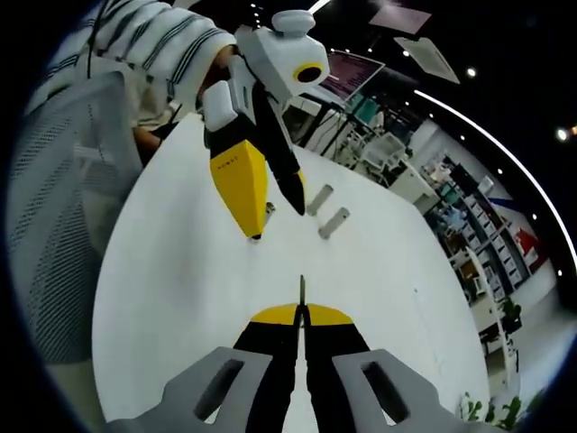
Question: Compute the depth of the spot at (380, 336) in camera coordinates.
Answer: 0.249 m.

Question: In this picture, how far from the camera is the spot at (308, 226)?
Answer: 0.339 m.

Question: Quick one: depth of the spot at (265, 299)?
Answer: 0.209 m.

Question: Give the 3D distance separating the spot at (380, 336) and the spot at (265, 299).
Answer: 0.203 m.

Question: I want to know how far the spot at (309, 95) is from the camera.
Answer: 0.511 m.

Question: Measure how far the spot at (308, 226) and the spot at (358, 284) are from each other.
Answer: 0.135 m.

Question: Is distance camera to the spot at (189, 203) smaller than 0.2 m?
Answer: No.

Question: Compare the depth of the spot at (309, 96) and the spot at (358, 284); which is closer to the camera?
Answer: The spot at (358, 284).

